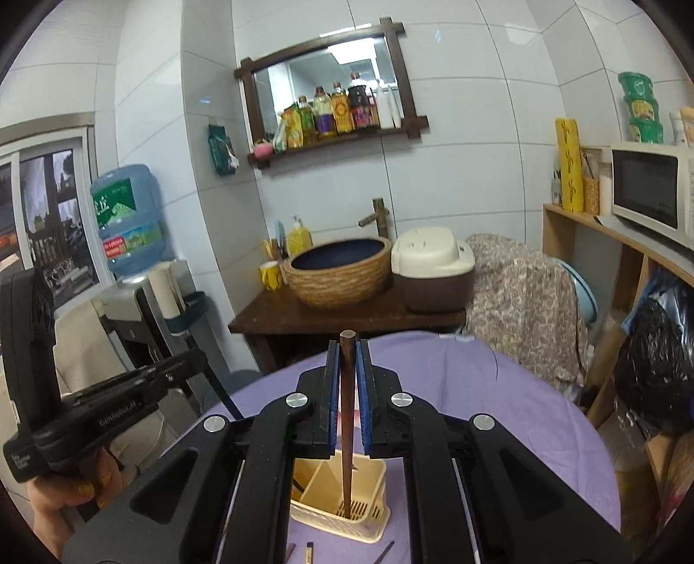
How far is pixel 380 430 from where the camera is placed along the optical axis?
0.224 ft

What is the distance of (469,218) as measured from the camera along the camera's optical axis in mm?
1026

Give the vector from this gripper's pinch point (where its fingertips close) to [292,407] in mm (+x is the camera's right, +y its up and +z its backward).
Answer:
(-18, -2, 55)

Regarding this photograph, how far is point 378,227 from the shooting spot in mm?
1040

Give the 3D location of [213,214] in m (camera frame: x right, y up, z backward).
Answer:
(-0.483, 0.236, -0.859)

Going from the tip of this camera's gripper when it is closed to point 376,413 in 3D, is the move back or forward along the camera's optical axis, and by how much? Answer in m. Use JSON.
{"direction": "back", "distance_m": 0.055}

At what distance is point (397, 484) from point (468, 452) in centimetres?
34.2

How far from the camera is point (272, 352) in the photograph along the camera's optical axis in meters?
0.927

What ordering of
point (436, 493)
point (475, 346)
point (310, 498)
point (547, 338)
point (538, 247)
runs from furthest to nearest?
point (538, 247) > point (547, 338) > point (475, 346) > point (310, 498) > point (436, 493)

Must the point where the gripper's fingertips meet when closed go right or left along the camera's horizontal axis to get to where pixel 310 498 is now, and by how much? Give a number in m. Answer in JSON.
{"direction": "left", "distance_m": 0.040}

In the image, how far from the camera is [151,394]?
10.8 centimetres

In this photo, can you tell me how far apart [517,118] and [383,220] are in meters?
0.758

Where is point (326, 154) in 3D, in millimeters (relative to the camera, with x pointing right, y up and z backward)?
(-88, 526, -1036)

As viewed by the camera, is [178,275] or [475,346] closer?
[475,346]

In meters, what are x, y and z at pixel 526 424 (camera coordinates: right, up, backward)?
(0.293, -0.236, -0.316)

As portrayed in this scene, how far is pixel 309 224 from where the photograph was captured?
1.175 meters

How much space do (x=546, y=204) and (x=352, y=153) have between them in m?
0.882

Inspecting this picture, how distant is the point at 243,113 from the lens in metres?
1.009

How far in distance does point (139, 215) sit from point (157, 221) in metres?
0.120

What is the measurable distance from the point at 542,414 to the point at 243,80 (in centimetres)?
153.0

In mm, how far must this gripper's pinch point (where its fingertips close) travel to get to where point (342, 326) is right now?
657

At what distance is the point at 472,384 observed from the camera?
43.3 centimetres

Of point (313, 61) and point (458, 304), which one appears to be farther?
point (313, 61)

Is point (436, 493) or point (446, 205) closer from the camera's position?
point (436, 493)

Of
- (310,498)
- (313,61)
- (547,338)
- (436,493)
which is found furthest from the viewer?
(313,61)

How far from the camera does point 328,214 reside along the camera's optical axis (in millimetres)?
1139

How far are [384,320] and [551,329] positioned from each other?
53.0cm
